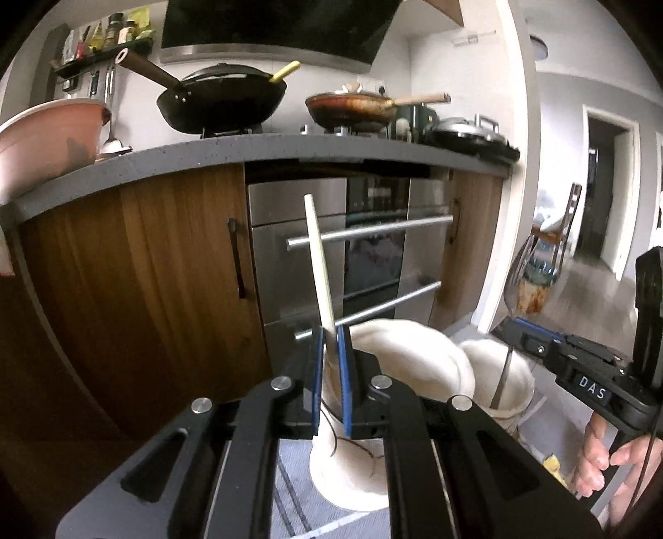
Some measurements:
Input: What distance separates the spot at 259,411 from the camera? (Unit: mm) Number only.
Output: 64
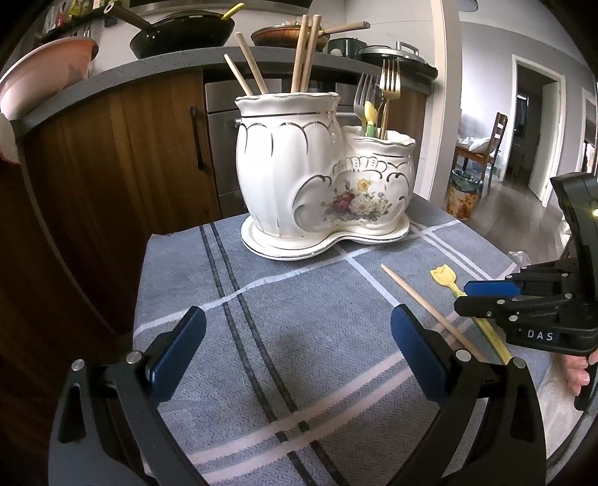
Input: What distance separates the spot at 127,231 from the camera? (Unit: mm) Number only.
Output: 450
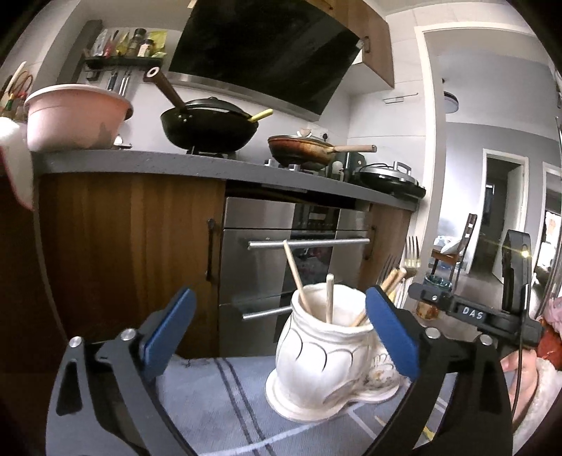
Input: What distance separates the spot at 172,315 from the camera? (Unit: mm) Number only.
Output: 83
